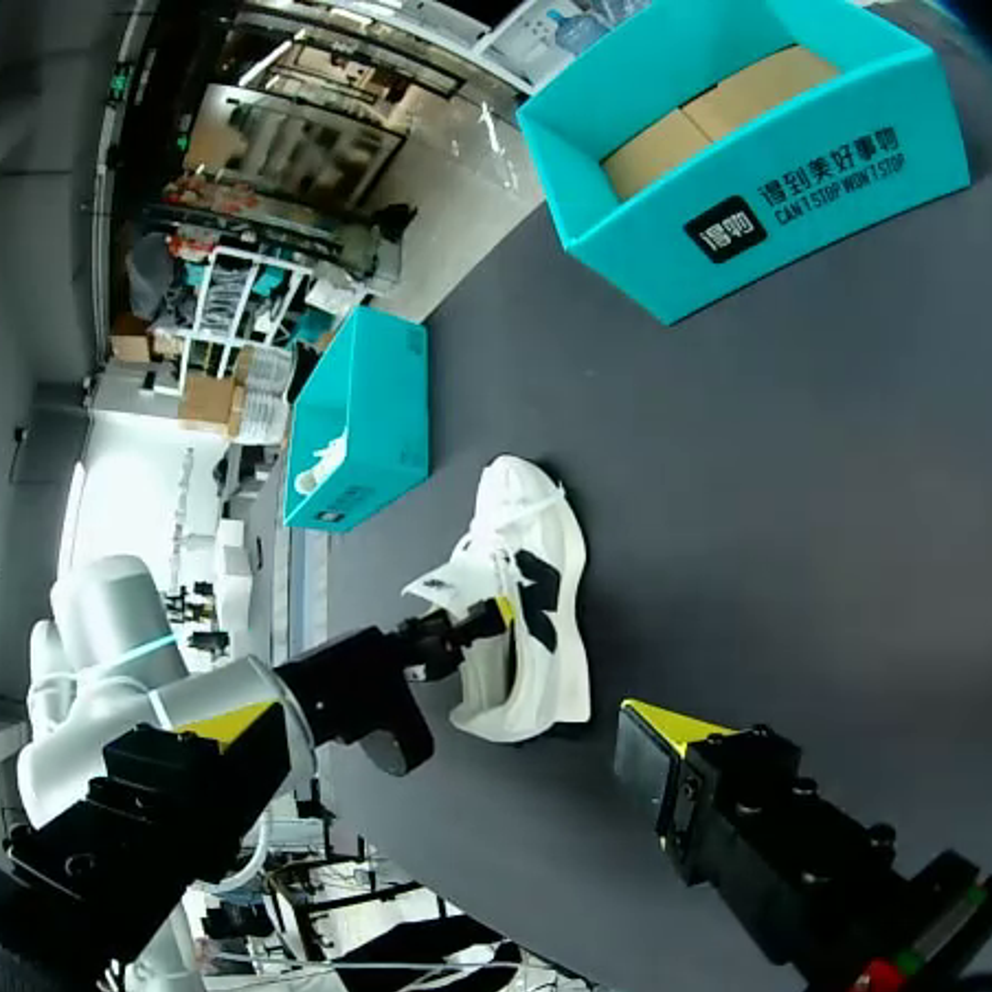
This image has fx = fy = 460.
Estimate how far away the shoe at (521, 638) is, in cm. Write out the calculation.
Physical span ≈ 22.3 cm
Opposite edges: (474, 508), (552, 725)
Span in the image = √((552 − 474)² + (725 − 508)²) = 231 px
Distance from the camera = focal length × physical span ÷ span in the image = 460 × 22.3 ÷ 231 = 44.4 cm
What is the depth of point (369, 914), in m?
2.422
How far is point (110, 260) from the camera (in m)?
2.863
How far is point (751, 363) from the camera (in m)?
0.294
